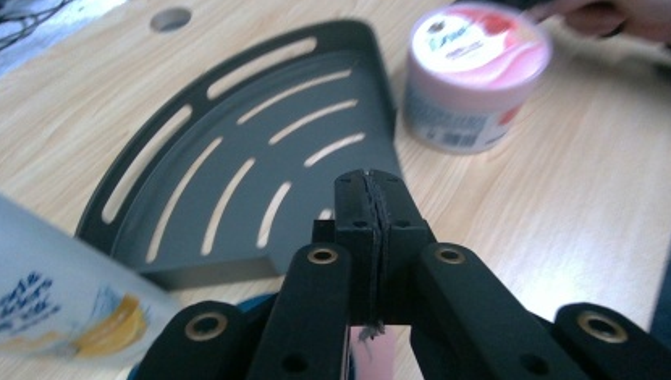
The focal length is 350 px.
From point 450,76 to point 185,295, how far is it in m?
0.228

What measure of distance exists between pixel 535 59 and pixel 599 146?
4.46 inches

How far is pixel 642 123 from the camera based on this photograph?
11.44 inches

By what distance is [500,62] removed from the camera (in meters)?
0.226

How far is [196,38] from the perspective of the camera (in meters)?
0.387

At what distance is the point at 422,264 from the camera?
0.236 feet

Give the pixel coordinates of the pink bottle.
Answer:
[371,356]

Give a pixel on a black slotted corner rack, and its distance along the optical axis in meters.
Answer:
(235, 180), 0.283 meters

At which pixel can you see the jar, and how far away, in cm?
(477,71), 22.4 cm

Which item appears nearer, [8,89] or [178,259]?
[178,259]

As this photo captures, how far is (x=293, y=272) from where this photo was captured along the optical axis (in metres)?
0.069

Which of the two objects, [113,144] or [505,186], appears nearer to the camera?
[505,186]

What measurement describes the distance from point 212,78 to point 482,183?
9.57 inches

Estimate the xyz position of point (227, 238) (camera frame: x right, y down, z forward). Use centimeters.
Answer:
(-7.9, 3.5, 25.5)

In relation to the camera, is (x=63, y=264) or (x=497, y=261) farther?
(x=497, y=261)

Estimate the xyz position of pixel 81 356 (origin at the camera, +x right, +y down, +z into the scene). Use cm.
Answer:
(-12.8, 8.4, 17.4)

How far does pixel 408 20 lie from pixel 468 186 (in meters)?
0.217

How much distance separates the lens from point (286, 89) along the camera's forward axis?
33.2 cm

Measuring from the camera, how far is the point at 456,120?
0.815ft

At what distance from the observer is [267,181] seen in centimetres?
28.0
